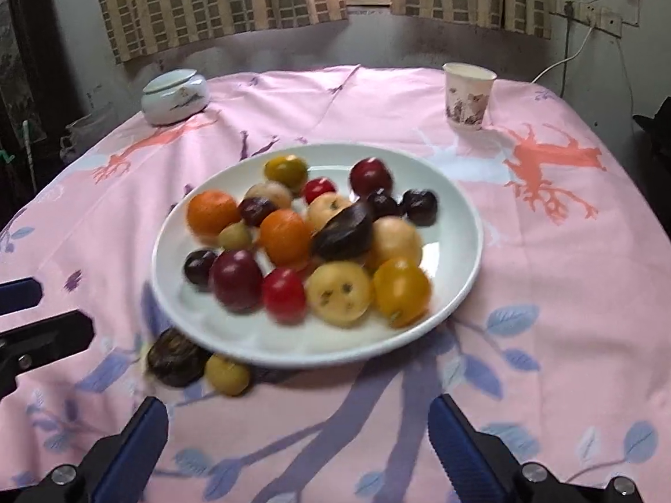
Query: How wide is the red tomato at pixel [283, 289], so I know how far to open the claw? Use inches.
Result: 1.1 in
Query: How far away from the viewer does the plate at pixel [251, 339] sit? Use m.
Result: Its depth is about 0.231 m.
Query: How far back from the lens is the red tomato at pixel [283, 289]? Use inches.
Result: Depth: 8.6 in.
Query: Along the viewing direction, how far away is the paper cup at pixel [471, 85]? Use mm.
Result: Its depth is about 350 mm.
